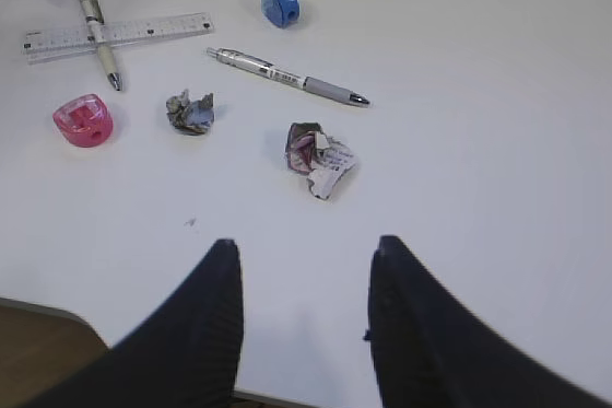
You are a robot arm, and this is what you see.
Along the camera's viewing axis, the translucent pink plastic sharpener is 40.8 cm out.
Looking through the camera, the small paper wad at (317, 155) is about 38.9 cm away.
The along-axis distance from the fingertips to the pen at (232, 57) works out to 35.0 cm.
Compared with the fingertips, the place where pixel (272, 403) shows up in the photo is lower.
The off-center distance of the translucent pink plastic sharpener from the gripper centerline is 16.1 cm left.
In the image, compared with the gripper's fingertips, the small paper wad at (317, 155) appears higher.
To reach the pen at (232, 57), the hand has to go left.
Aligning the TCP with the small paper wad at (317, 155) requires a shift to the right.
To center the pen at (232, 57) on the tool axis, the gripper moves 5.4 cm left and 5.3 cm down.
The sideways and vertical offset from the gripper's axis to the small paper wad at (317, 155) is 1.5 cm right and 9.8 cm down.
